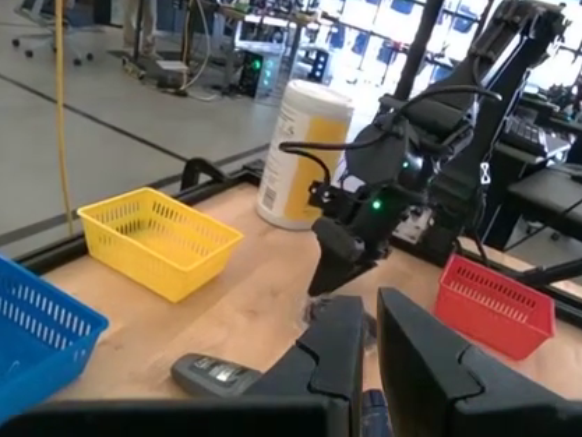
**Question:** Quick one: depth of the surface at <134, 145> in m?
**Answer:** 3.13 metres, roughly.

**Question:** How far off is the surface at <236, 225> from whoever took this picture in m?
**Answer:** Close to 0.69 metres.

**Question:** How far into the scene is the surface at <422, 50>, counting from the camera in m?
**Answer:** Looks like 1.23 metres.

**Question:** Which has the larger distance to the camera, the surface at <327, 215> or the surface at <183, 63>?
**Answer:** The surface at <183, 63> lies farther out.

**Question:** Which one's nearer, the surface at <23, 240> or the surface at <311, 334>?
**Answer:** Closer: the surface at <311, 334>

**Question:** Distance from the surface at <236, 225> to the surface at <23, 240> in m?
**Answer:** Looks like 1.60 metres.

